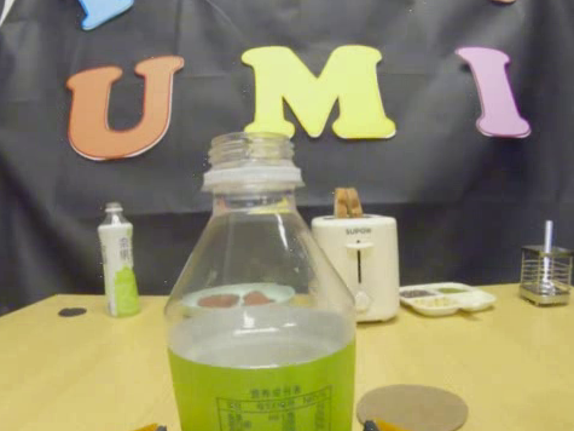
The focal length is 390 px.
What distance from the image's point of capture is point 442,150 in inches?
32.90

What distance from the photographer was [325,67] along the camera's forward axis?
34.48 inches

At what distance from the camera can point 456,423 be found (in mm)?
239

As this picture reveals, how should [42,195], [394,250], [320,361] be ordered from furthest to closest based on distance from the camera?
1. [42,195]
2. [394,250]
3. [320,361]

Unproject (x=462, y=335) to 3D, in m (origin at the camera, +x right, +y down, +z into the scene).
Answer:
(0.225, 0.166, 0.435)

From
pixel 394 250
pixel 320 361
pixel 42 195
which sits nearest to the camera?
pixel 320 361

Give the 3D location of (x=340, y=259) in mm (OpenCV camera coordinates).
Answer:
(73, 68, 530)

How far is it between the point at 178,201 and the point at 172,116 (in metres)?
0.234

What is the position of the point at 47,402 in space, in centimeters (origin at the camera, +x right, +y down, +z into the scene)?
(-23.1, 19.9, 28.0)

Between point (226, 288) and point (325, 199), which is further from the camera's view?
point (325, 199)

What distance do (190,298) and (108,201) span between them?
0.802 meters

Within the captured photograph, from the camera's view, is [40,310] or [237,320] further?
[40,310]

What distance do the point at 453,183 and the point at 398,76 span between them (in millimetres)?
322

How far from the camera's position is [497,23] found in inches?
34.32

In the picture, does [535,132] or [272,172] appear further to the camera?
[535,132]

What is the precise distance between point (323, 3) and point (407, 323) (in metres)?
0.923

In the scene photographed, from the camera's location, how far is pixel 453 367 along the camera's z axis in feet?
1.137

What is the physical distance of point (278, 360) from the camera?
106 millimetres

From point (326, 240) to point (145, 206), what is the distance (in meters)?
0.471

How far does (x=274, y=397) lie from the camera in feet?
0.339

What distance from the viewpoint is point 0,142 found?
781 millimetres

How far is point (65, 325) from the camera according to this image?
1.791ft

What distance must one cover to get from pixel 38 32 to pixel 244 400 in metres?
1.227
